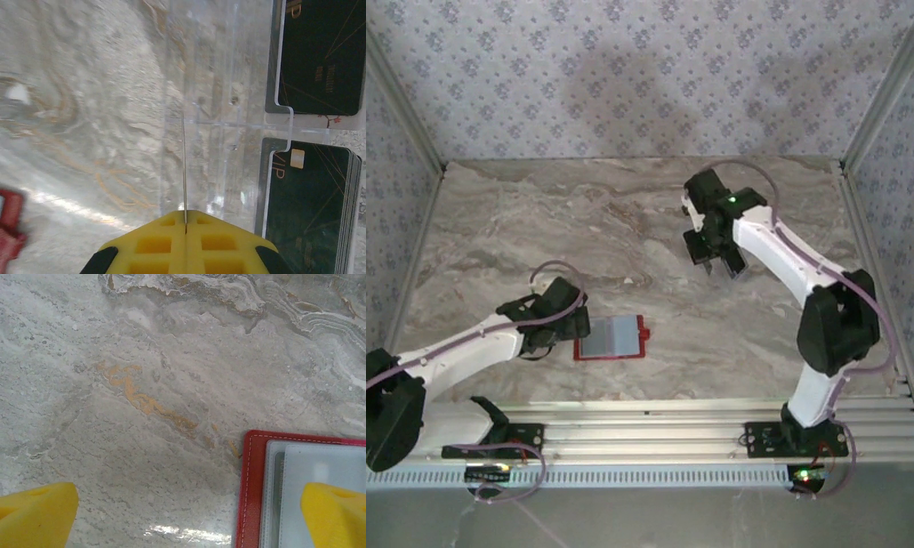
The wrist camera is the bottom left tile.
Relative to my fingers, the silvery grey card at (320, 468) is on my right.
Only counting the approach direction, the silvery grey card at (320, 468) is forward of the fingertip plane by 4.0 centimeters.
